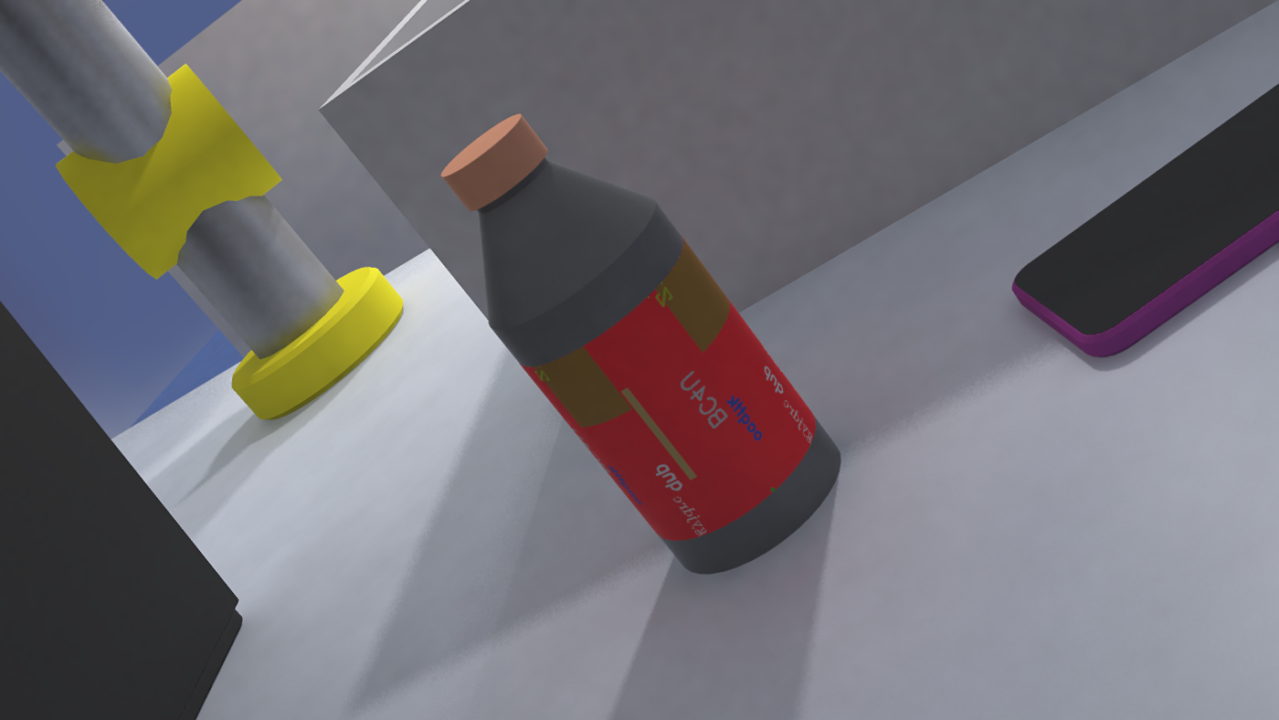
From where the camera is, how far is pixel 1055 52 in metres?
0.592

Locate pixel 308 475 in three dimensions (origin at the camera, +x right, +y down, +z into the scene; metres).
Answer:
(-0.187, 0.065, 0.880)

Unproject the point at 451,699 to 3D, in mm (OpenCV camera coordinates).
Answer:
(-64, 116, 534)

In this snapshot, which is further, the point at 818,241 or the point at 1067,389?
the point at 818,241

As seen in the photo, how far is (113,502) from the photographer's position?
0.690m

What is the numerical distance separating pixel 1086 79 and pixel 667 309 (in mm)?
234

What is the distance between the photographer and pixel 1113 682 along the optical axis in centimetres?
33.7

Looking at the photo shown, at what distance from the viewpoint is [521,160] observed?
0.451m

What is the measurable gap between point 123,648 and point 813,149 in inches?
13.88

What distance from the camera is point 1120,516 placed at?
383 mm

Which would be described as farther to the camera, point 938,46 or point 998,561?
point 938,46

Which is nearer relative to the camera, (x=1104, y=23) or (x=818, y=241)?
(x=1104, y=23)

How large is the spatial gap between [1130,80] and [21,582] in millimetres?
473

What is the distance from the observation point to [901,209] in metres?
0.630

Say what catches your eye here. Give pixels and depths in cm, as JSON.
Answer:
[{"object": "bottle", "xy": [642, 354], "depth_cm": 45.4}]

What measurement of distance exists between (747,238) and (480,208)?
0.206m

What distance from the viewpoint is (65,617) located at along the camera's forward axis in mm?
627

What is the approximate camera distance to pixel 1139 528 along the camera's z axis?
374mm
